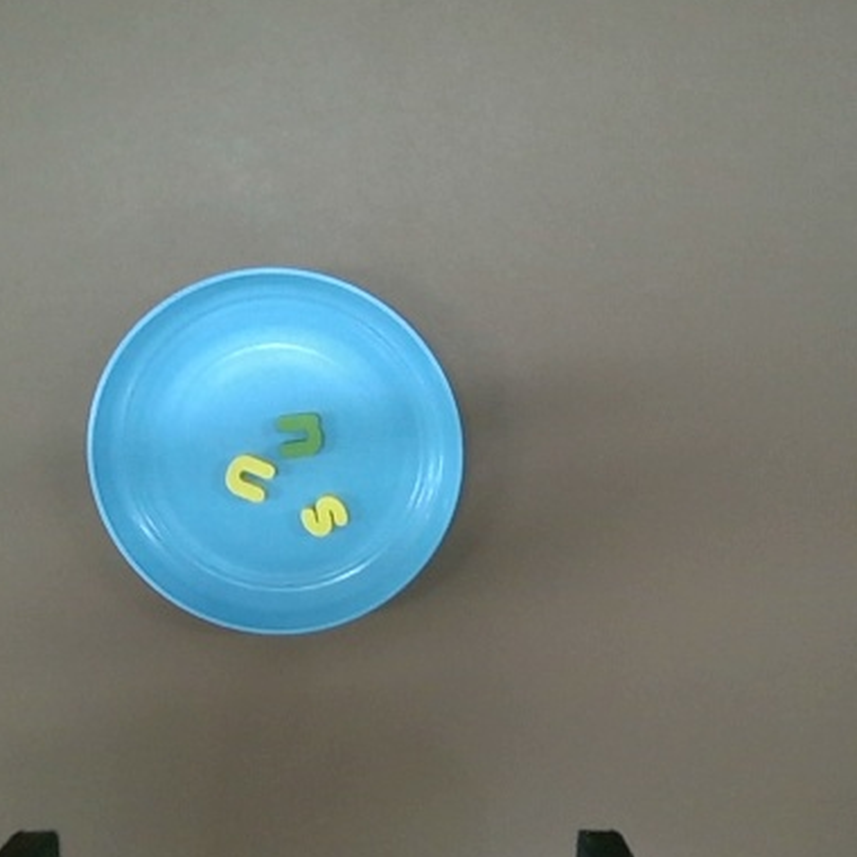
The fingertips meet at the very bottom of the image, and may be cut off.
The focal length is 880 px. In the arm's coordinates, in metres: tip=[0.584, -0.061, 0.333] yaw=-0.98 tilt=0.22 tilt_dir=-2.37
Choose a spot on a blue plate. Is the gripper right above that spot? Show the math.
Blue plate: at (140, 370)
Going straight down, the gripper lands at: (332, 453)
Offset right in the picture ≈ -0.098 m
Offset up in the picture ≈ 0.049 m
Picture right, in the arm's axes = (cos(yaw), sin(yaw)) = (cos(-0.98), sin(-0.98)) = (0.557, -0.830)
Picture up, in the arm's axes = (-sin(yaw), cos(yaw)) = (0.830, 0.557)
Move = offset right · picture right + offset up · picture up = -0.098 · (0.557, -0.830) + 0.049 · (0.830, 0.557) = (-0.014, 0.109) m
New position = tip + move = (0.584, -0.061) + (-0.014, 0.109) = (0.570, 0.048) m
Length of the move = √((-0.014)² + 0.109²) = 0.110 m
Lined up (within 0.02 m)? 0.110 ≥ 0.02, so no
